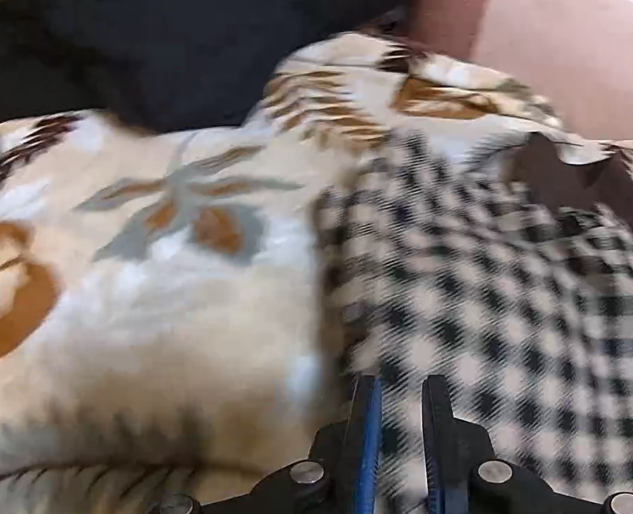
Give me the depth of the leaf-patterned blanket at (81,298).
235 millimetres.
The surface at (361,73) or the checked garment at (583,340), farther from camera?
The surface at (361,73).
Please tell me the depth of the dark garment at (179,5) as seen from the camera.
325 millimetres.
The surface at (233,169) and the surface at (383,116): which one is nearer to the camera?
The surface at (233,169).
Judging from the image, how far is the checked garment at (583,340) from the leaf-patterned blanket at (81,298)?
313 millimetres.
distance camera the surface at (534,251)
263 millimetres.
